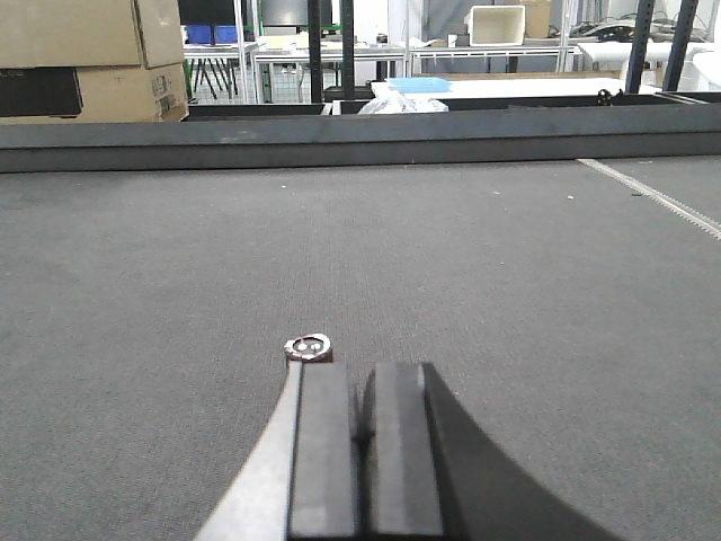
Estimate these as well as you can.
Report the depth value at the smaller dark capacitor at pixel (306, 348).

0.392 metres

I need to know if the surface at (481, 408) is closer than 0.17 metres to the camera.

No

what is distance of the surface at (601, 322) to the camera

0.468 metres

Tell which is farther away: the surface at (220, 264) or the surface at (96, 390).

The surface at (220, 264)

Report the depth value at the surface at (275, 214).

0.742 metres

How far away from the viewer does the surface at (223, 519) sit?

0.077 metres

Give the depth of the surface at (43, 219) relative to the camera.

0.733 metres

